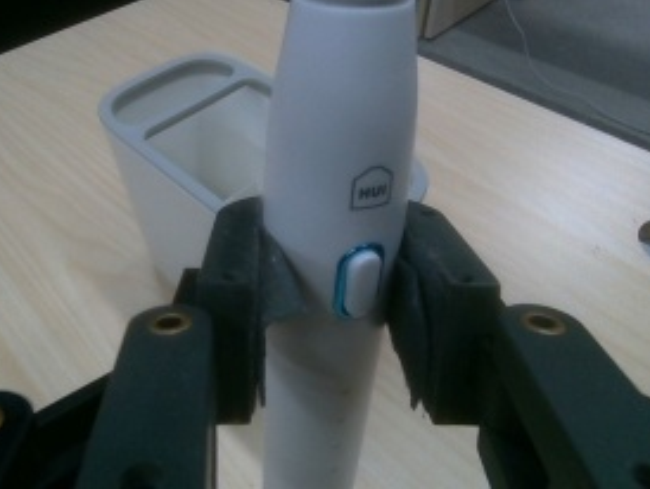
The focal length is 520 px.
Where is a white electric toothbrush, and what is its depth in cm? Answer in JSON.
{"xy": [345, 79], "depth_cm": 7.4}
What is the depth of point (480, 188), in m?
0.36
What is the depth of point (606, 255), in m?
0.32
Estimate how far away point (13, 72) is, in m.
0.47
